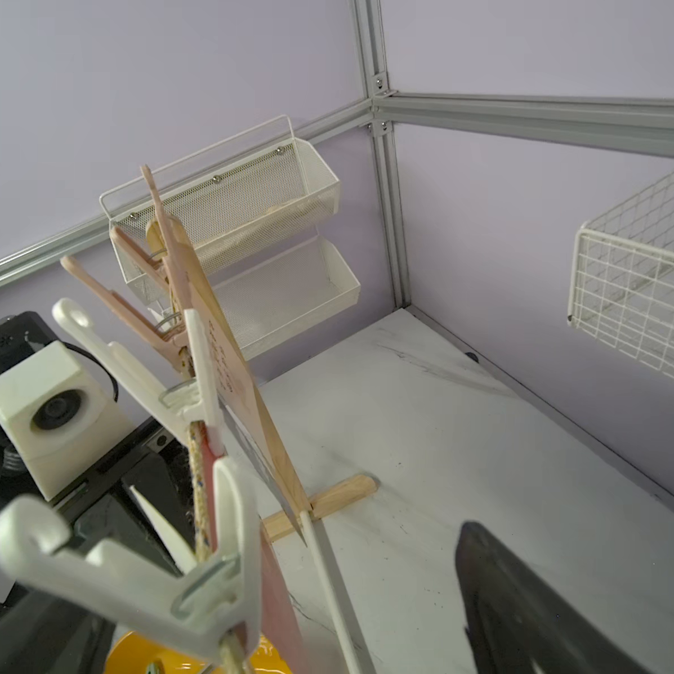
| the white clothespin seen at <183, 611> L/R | left |
